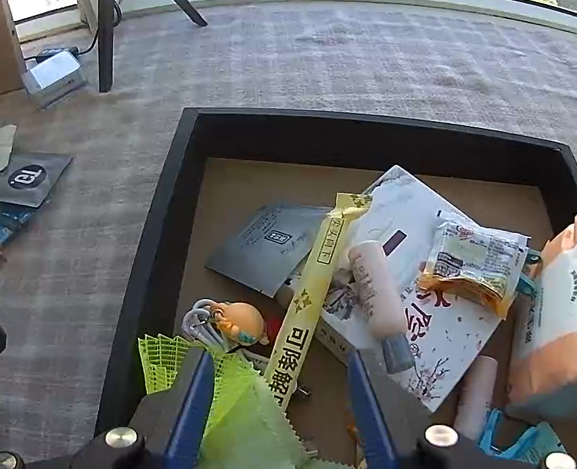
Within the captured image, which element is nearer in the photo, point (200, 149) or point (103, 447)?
point (103, 447)

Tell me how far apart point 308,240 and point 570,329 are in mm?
158

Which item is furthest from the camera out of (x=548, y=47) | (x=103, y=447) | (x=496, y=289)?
(x=548, y=47)

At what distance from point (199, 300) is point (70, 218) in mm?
138

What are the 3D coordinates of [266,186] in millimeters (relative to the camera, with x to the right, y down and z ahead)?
(-17, -37, 321)

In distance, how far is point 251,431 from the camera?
0.622ft

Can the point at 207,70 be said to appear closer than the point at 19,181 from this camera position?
No

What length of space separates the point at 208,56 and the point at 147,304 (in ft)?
1.045

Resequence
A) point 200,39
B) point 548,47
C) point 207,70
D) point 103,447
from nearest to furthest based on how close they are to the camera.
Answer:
point 103,447, point 207,70, point 200,39, point 548,47

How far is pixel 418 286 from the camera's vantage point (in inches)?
9.06

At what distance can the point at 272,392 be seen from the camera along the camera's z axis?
20.0 cm

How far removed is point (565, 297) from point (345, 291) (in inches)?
4.92

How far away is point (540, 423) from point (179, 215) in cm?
26.6

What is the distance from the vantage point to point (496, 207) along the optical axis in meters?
0.314

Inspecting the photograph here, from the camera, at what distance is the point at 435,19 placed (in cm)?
49.9

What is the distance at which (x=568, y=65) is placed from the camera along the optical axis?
18.29 inches

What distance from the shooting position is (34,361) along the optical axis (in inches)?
9.46

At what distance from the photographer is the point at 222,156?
1.103ft

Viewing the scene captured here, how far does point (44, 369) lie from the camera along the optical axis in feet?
0.779

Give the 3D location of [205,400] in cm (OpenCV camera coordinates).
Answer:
(-2.2, 4.4, 10.4)

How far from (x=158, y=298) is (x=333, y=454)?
13.7 cm

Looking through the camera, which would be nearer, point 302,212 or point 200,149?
point 302,212

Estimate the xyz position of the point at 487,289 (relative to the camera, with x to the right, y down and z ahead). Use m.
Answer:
(0.112, 0.030, 0.214)
